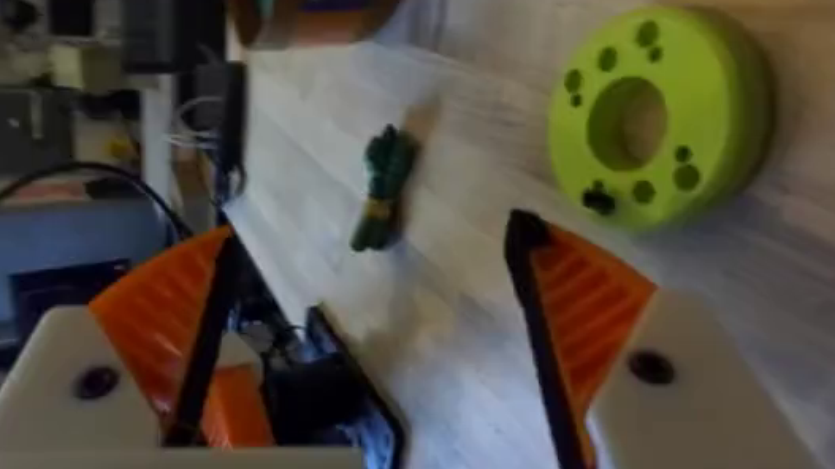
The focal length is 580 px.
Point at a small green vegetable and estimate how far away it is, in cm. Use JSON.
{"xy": [385, 190], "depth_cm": 43.8}
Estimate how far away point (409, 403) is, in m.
0.468
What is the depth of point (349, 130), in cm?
53.7
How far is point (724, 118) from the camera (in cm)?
21.2
